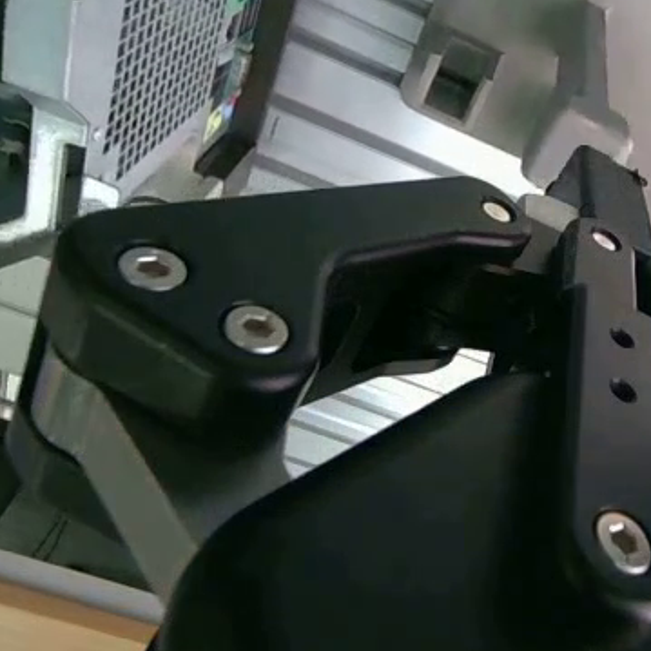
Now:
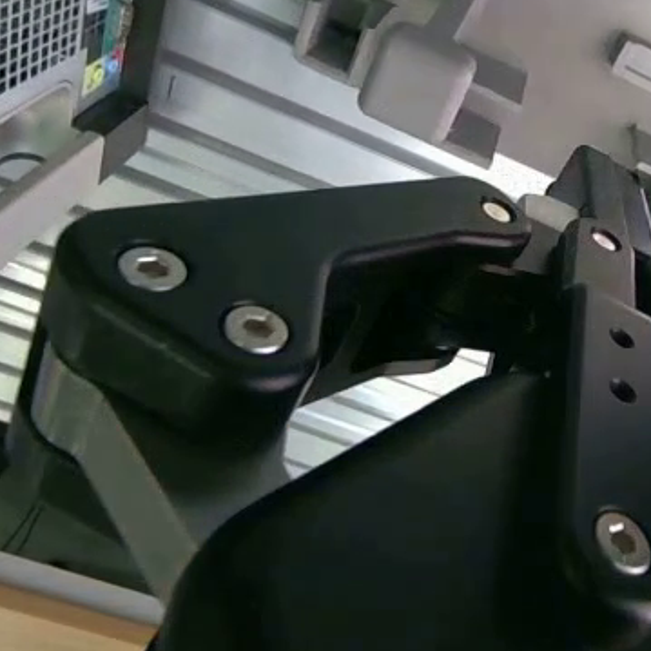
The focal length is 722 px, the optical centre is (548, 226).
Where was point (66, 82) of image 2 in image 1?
[194, 131]
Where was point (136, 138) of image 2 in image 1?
[242, 178]
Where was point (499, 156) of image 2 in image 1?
hidden
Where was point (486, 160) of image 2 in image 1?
hidden
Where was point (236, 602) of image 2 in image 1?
on the gripper
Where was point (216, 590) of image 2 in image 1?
on the gripper
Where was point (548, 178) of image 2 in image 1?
hidden
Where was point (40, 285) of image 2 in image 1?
hidden
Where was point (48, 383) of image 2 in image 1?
on the gripper
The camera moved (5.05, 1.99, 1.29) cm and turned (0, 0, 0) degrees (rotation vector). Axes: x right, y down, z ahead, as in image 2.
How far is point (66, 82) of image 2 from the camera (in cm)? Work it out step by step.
In image 1: (194, 131)
Lens distortion: too large to triangulate
Depth by eye ≈ 30.7 cm
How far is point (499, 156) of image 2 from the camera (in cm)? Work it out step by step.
In image 1: hidden, so can't triangulate
Depth by eye ≈ 38.6 cm
